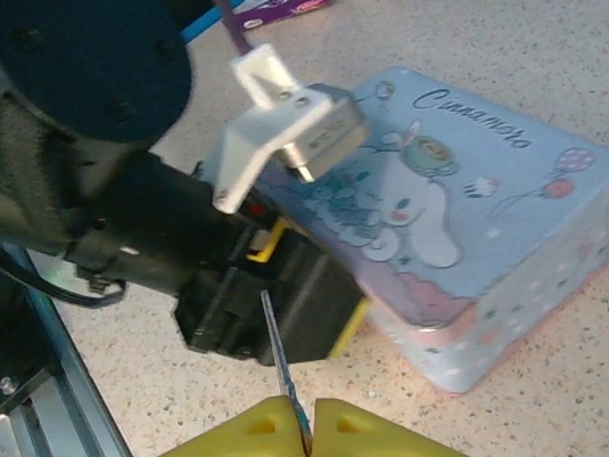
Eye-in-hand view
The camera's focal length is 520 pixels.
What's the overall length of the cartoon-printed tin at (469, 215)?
About 17.8 cm.
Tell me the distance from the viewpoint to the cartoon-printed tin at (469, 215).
It's roughly 24.5 cm from the lens.
